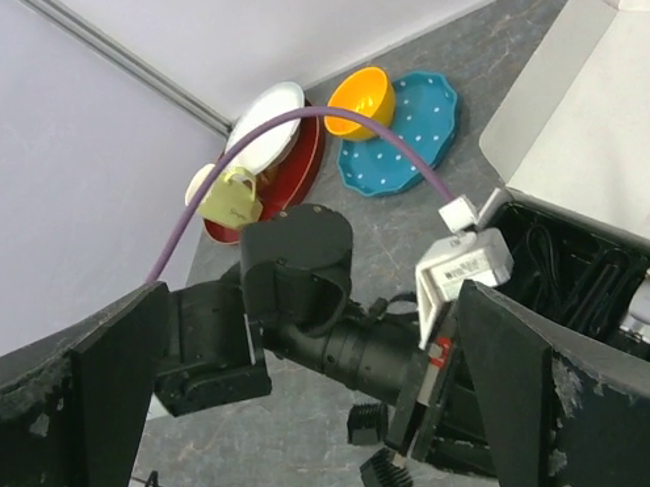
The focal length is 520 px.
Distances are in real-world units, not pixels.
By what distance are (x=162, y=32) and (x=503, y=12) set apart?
0.610 metres

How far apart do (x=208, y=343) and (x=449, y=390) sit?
0.154 metres

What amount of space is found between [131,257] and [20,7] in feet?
1.589

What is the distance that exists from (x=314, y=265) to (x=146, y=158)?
82.8cm

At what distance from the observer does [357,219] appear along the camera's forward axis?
0.716 m

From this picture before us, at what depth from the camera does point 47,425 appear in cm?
8.5

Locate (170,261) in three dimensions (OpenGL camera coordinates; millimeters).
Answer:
(-314, -37, -1038)

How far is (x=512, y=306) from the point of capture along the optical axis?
12.1 centimetres

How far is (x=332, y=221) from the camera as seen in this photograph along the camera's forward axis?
1.035 ft

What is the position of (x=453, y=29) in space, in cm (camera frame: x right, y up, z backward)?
(19.0, 31.6, -74.4)

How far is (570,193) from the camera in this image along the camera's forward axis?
0.452m

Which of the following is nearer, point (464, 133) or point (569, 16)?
point (569, 16)

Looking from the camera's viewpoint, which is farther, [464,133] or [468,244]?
[464,133]

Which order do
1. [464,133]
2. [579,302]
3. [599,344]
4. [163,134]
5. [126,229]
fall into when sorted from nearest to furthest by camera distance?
[599,344]
[579,302]
[464,133]
[126,229]
[163,134]

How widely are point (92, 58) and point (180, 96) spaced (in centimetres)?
18.5

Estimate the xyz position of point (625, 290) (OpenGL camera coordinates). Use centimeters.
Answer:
(23.7, -3.7, -40.7)

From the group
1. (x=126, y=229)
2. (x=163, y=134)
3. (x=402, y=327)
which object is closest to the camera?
(x=402, y=327)

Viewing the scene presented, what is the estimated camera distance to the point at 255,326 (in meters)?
0.330

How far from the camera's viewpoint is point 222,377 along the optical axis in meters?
0.328

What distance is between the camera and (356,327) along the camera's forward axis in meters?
0.343

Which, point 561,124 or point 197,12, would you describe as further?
point 197,12

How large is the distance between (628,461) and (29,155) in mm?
975

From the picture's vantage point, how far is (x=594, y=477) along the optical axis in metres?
0.080
